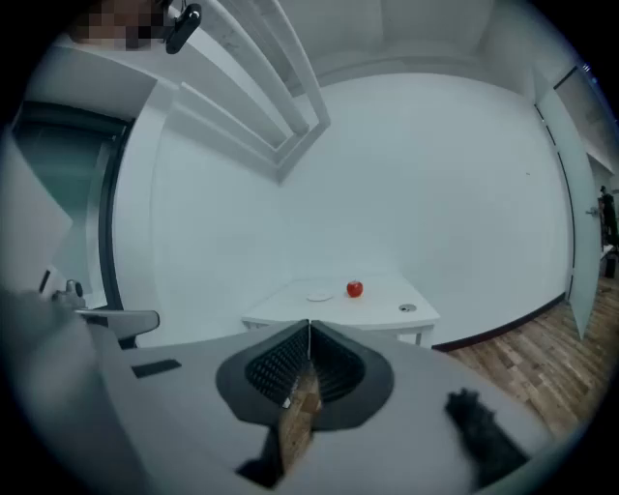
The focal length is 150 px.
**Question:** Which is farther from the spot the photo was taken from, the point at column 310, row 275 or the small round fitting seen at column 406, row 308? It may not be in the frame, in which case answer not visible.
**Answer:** the point at column 310, row 275

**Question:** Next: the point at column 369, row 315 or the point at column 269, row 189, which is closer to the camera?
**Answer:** the point at column 369, row 315

